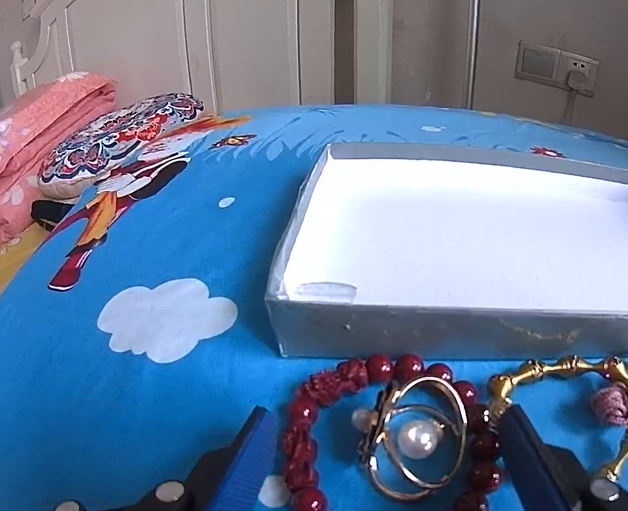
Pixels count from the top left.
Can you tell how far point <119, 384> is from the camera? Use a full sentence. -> Along the camera's viewing axis, point <119, 384> is 6.2 inches out.
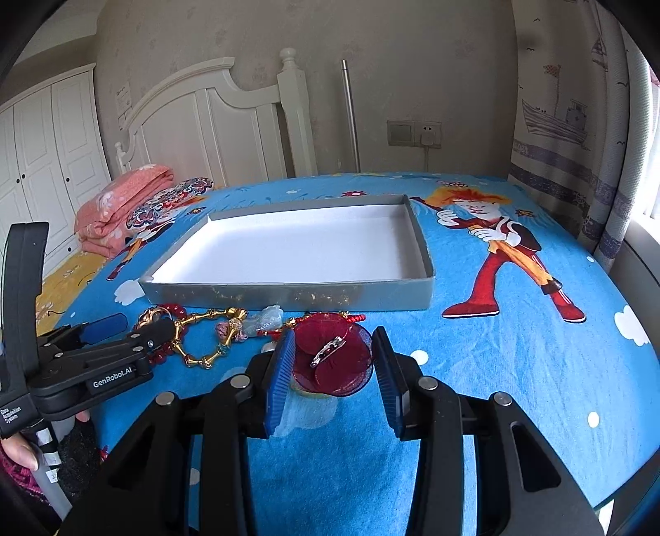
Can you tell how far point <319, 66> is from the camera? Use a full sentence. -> Along the camera's viewing axis, point <319, 66> is 25.1 inches out.
